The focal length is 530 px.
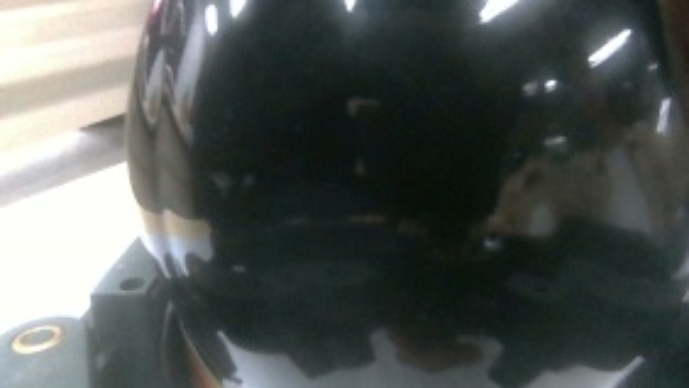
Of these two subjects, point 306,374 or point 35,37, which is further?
point 35,37

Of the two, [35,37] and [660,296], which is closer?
[660,296]

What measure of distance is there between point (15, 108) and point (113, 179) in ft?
3.733

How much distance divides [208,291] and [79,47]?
5.063 ft

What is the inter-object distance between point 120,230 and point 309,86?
11.29 inches

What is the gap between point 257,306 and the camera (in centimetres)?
6.1

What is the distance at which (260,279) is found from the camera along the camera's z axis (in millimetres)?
59

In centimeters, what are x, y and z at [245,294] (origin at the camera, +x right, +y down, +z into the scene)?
(-1.1, 1.2, 6.1)

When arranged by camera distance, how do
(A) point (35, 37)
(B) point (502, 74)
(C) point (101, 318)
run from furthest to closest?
(A) point (35, 37) > (C) point (101, 318) > (B) point (502, 74)

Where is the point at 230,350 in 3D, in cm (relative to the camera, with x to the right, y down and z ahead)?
(-1.5, 2.0, 6.8)

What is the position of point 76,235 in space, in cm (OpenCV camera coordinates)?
(-15.4, 2.4, 30.1)

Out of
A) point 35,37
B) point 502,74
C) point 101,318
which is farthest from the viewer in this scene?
point 35,37

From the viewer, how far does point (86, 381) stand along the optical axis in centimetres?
6.2

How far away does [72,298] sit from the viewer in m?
0.256

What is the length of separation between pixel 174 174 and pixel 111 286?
2.6cm

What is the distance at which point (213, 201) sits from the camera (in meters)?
0.058

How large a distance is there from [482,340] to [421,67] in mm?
30

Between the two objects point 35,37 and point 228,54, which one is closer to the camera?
point 228,54

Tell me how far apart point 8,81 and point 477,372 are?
4.922 feet

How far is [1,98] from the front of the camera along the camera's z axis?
1274mm

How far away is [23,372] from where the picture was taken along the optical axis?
6.2 cm

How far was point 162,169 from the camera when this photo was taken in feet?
0.206

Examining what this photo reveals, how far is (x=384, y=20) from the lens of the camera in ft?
0.159
